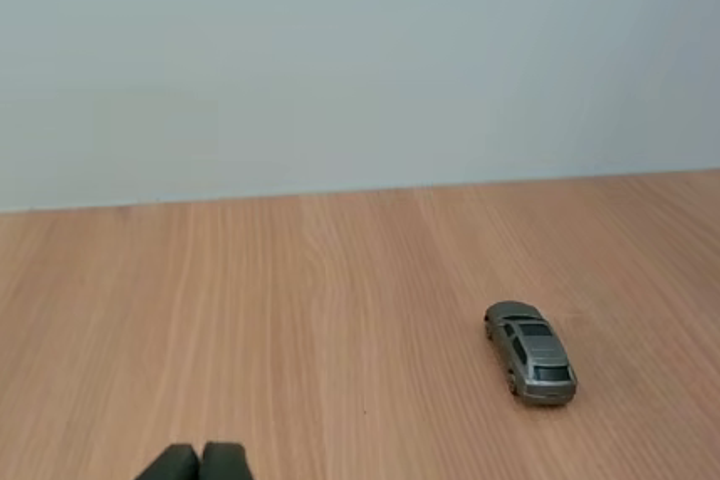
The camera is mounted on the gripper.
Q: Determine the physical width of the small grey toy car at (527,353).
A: About 28 mm
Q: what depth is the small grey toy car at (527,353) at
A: About 300 mm
